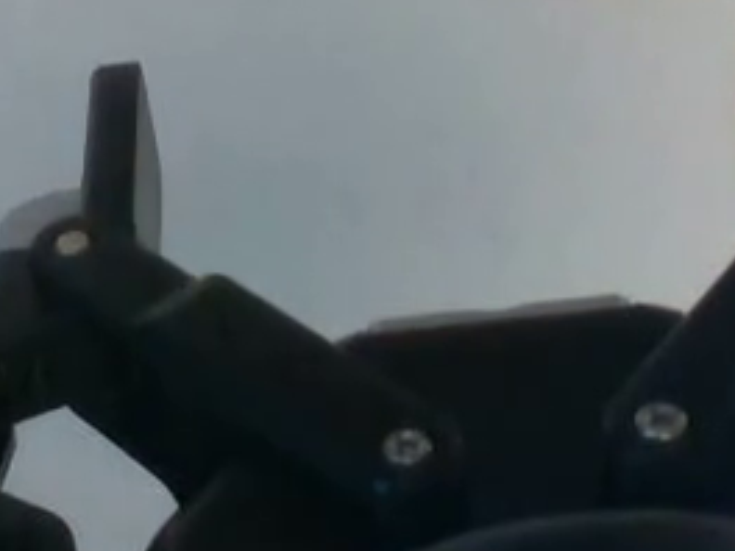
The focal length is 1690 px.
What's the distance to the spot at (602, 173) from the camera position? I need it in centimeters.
About 52.4 cm.
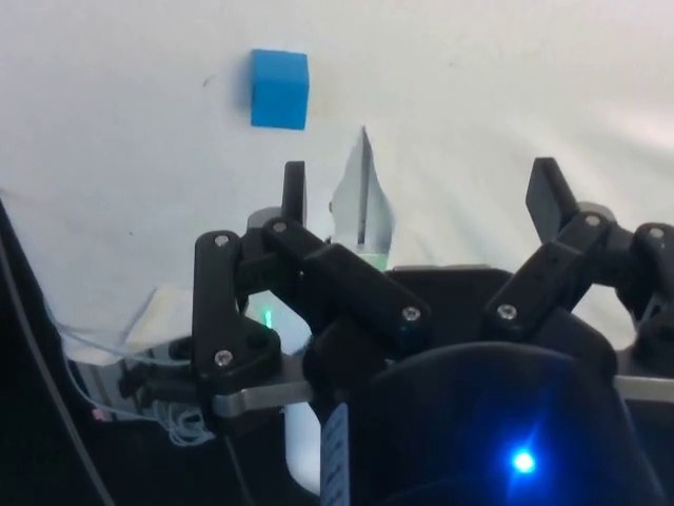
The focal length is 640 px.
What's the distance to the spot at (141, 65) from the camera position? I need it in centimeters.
About 57.8 cm.
